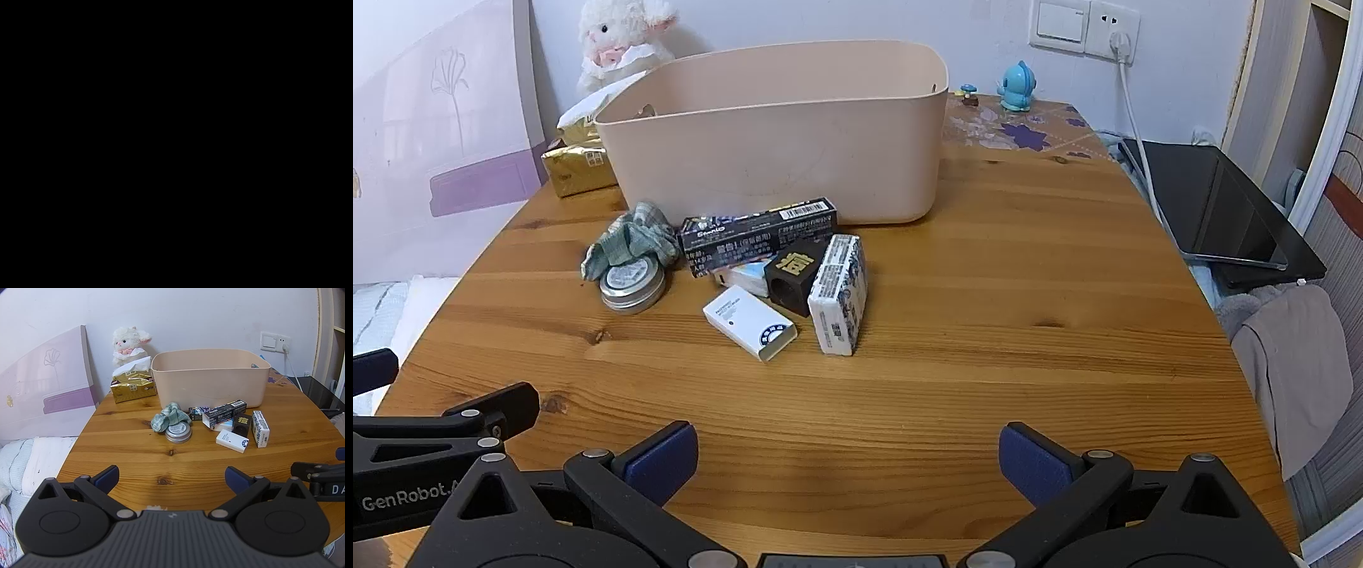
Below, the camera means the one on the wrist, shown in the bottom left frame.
**For this image, is the camera closer to the spot at x=82, y=360 or not, when compared with the green checked cloth near x=170, y=417? Reply YES or NO.**
NO

**Between the spot at x=66, y=531 and the spot at x=171, y=410, which is further from where the shot was taken?**
The spot at x=171, y=410

**Quick one: the round tin near x=178, y=431 or the spot at x=216, y=490, which is farther out from the camera?**
The round tin near x=178, y=431

